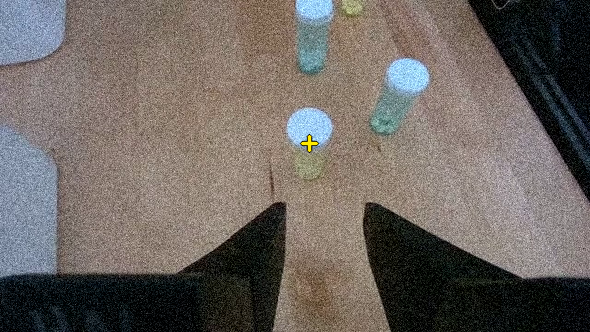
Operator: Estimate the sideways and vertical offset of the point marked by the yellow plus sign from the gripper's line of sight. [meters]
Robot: 0.004 m to the left and 0.009 m up
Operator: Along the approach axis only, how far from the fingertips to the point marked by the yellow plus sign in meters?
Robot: ~0.074 m
